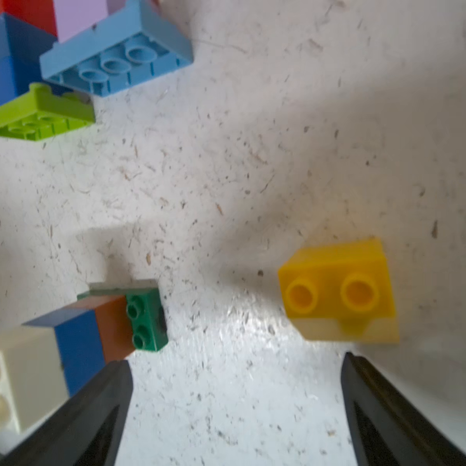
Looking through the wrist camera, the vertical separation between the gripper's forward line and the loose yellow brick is 3.7 centimeters up.
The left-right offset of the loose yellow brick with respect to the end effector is 3.1 centimeters right.
